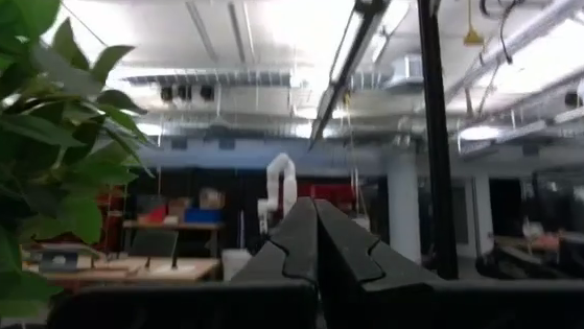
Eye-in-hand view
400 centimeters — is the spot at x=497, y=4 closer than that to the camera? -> yes
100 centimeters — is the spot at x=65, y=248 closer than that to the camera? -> no
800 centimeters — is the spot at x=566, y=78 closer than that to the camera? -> yes
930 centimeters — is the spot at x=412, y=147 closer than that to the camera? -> yes
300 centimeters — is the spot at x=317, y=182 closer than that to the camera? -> no
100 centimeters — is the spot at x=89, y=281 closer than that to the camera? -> no
